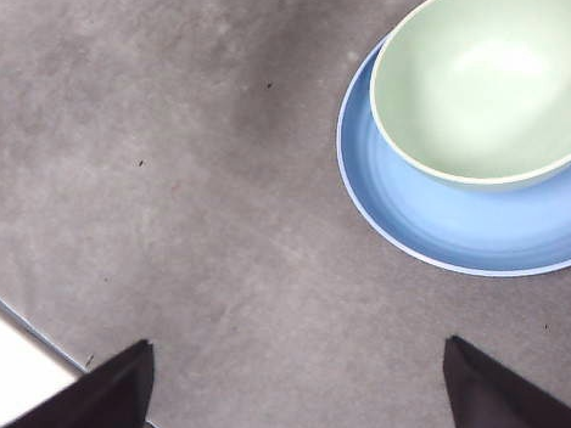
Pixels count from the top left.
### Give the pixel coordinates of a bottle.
no bottle in this image

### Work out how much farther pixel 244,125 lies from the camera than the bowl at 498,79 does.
6.2 centimeters

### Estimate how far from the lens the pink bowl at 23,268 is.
no pink bowl in view

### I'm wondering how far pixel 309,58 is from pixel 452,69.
11.3 centimeters

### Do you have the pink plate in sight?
no

